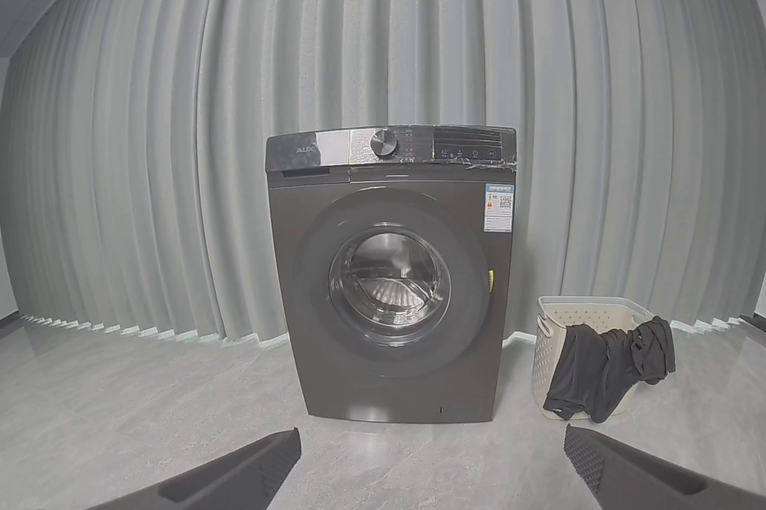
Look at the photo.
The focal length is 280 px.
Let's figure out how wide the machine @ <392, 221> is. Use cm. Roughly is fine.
58 cm.
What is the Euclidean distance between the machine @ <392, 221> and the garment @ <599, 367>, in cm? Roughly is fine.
67 cm.
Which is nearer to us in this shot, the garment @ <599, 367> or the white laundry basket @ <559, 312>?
The garment.
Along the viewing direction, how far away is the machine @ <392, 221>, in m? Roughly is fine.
0.61 m.
